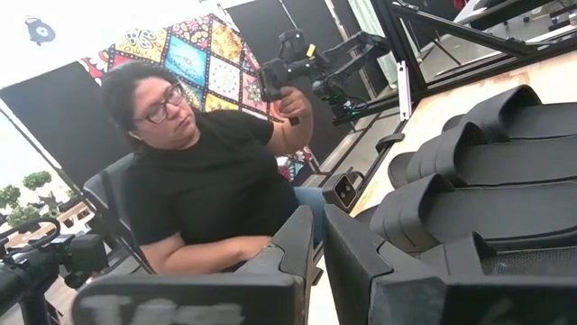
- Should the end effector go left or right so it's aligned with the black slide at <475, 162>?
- Right.
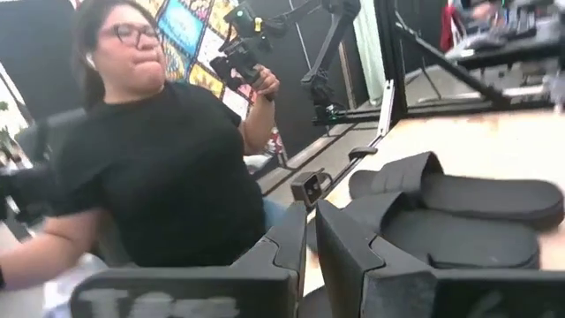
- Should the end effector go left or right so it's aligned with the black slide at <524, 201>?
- Right.
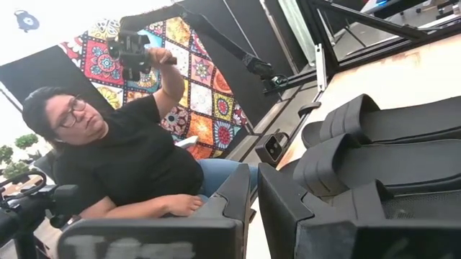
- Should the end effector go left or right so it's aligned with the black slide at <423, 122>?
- Right.
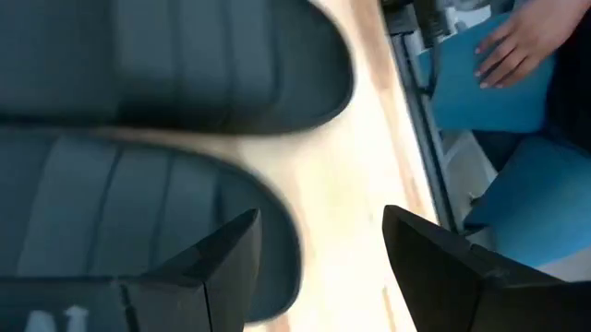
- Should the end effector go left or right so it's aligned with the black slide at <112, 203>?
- Left.
